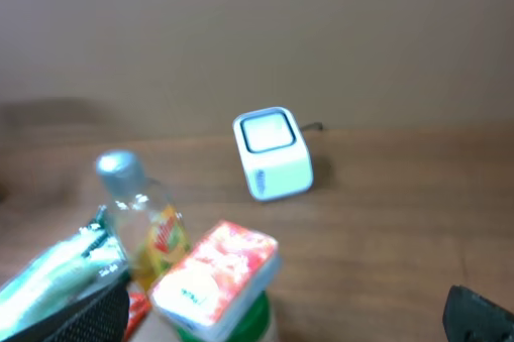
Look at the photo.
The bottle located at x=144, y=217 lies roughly 20.0 cm from the fingertips.
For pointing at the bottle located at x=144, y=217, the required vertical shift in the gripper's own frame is down.
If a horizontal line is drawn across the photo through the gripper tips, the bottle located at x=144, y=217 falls above it.
